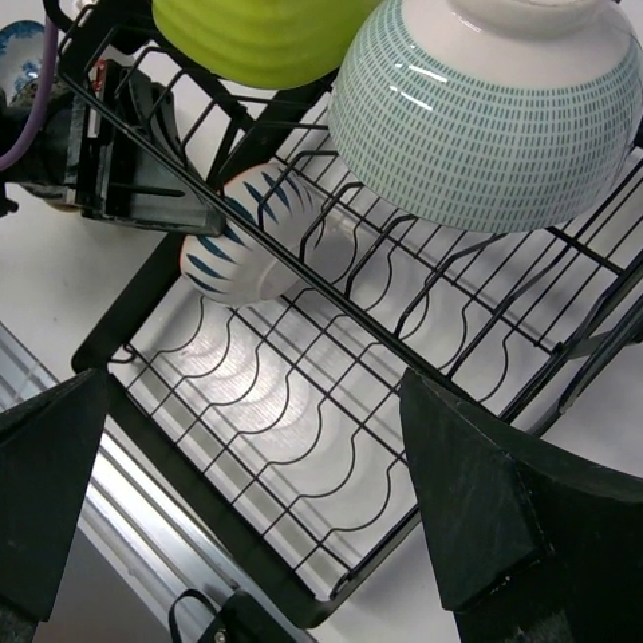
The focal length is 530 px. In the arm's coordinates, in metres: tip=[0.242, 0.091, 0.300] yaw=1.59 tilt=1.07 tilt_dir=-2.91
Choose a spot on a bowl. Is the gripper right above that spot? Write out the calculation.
Bowl: pixel (486, 114)
Where the gripper would land: (397, 395)
Gap right in the image ~ 0.067 m
Gap up in the image ~ 0.079 m
Image right, in the arm's axes = (cos(yaw), sin(yaw)) = (cos(1.59), sin(1.59)) = (-0.019, 1.000)
Image up, in the arm's axes = (-sin(yaw), cos(yaw)) = (-1.000, -0.019)
Move = gap right * image right + gap up * image up = 0.067 * (-0.019, 1.000) + 0.079 * (-1.000, -0.019) = (-0.080, 0.065) m
Goal = tip + move = (0.242, 0.091) + (-0.080, 0.065) = (0.162, 0.156) m
Distance to move = sqrt((-0.080)**2 + 0.065**2) = 0.103 m
Lined up (within 0.02 m)? 0.103 >= 0.02, so no
